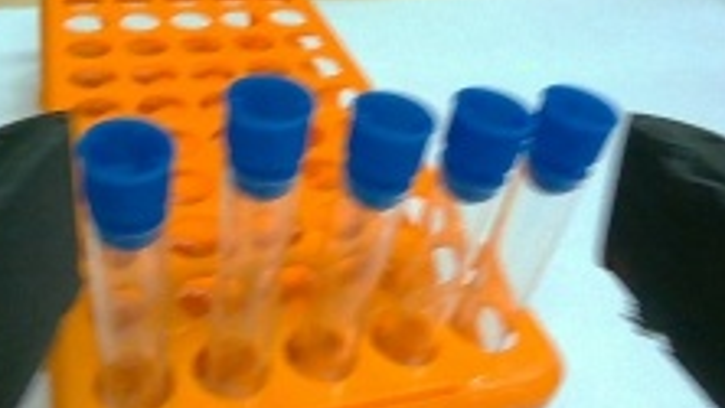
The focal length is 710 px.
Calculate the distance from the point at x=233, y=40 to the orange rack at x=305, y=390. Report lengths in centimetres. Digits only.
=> 17.3
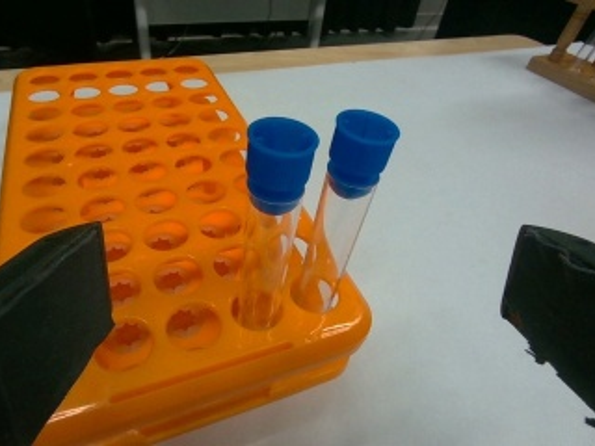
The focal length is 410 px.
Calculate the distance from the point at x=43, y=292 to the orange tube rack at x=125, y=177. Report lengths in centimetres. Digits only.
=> 13.2
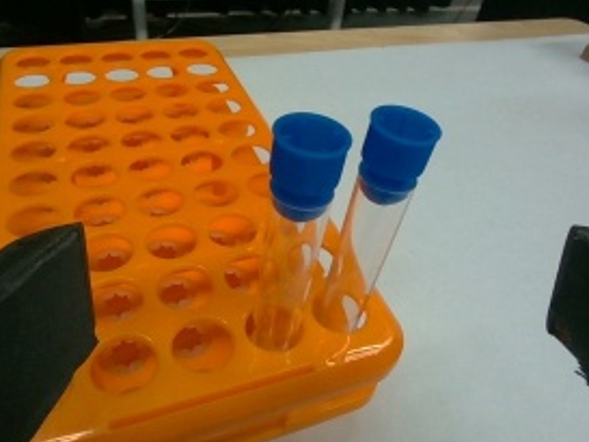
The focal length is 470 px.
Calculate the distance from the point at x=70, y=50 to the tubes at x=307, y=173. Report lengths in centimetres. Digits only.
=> 23.9
